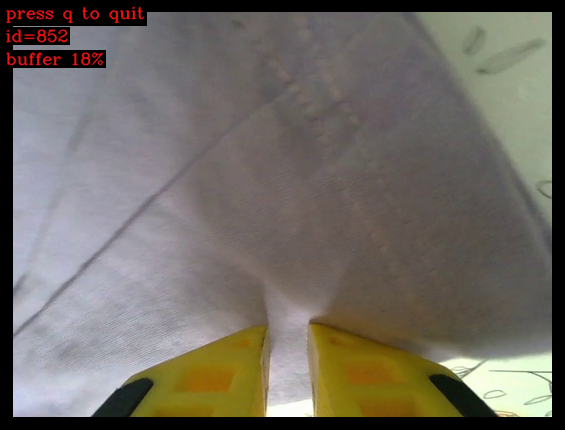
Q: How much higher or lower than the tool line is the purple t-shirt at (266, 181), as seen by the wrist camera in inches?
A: up by 1.8 inches
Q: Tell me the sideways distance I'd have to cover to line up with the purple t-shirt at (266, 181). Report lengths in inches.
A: left by 0.2 inches
